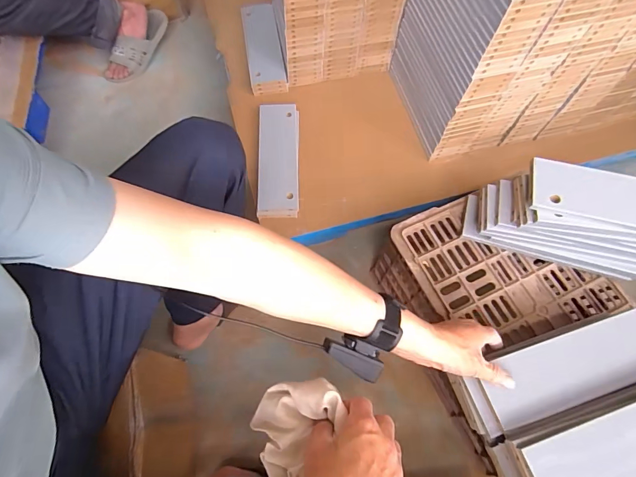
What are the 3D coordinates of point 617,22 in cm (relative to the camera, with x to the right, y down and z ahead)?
(45.0, -32.5, 57.1)

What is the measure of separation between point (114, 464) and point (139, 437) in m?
0.040

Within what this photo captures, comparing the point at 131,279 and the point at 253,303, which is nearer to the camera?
the point at 131,279

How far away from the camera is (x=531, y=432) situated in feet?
1.485

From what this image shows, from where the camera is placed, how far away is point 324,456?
1.013 feet

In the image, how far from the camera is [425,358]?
0.434 m

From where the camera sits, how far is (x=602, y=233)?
0.534 meters

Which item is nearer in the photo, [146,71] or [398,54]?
[398,54]

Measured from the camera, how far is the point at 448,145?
2.552 feet

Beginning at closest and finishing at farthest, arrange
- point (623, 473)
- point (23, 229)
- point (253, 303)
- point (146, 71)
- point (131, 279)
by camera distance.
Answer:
1. point (23, 229)
2. point (131, 279)
3. point (253, 303)
4. point (623, 473)
5. point (146, 71)

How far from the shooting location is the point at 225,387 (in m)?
0.765

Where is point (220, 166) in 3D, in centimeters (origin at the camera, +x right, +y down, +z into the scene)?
(-11.4, -8.4, 43.2)

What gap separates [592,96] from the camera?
0.731 meters

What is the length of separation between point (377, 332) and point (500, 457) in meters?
0.264

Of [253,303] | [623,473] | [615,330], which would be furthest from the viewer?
[615,330]

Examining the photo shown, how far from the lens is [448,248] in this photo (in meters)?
0.641

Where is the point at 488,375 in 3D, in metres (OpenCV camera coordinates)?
(0.210, 0.169, 0.467)

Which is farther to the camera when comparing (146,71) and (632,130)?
(146,71)

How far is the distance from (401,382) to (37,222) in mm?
705

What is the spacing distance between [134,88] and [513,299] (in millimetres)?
1104

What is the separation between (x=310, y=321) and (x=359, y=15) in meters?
0.663

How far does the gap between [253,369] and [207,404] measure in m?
0.110

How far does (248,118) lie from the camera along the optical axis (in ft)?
2.863
